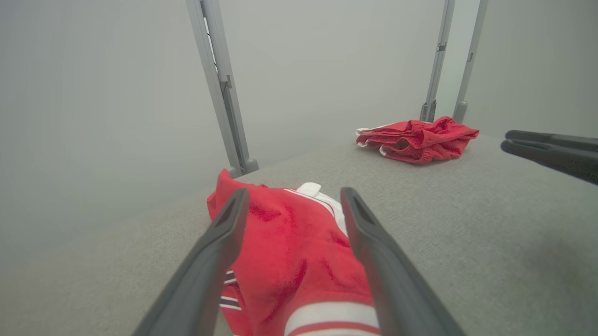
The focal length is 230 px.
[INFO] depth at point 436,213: 28 centimeters
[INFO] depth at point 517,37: 74 centimeters
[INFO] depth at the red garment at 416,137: 36 centimeters
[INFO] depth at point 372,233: 8 centimeters
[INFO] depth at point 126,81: 49 centimeters
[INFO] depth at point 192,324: 5 centimeters
